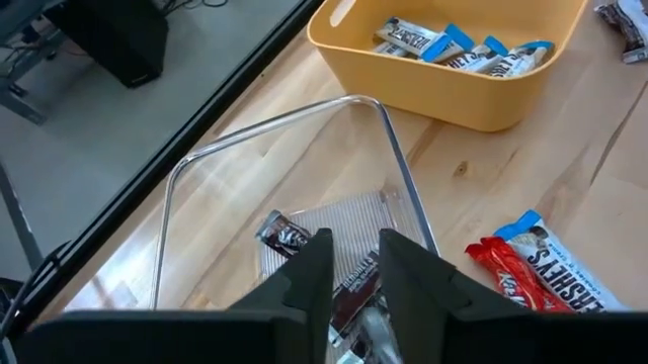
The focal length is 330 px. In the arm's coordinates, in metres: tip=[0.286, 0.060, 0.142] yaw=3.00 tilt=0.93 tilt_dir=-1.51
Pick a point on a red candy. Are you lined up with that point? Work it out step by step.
Red candy: pixel (493, 253)
Going straight down, the gripper lands at: (398, 318)
Gap right in the picture ≈ 0.068 m
Gap up in the picture ≈ 0.034 m
Picture right, in the arm's axes = (cos(yaw), sin(yaw)) = (cos(3.00), sin(3.00)) = (-0.990, 0.141)
Picture up, in the arm's axes = (-sin(yaw), cos(yaw)) = (-0.141, -0.990)
Move = gap right × picture right + gap up × picture up = 0.068 × (-0.990, 0.141) + 0.034 × (-0.141, -0.990) = (-0.072, -0.024) m
New position = tip + move = (0.286, 0.060) + (-0.072, -0.024) = (0.214, 0.036) m
Distance to move = √((-0.072)² + (-0.024)²) = 0.076 m
Lined up (within 0.02 m)? 0.076 ≥ 0.02, so no
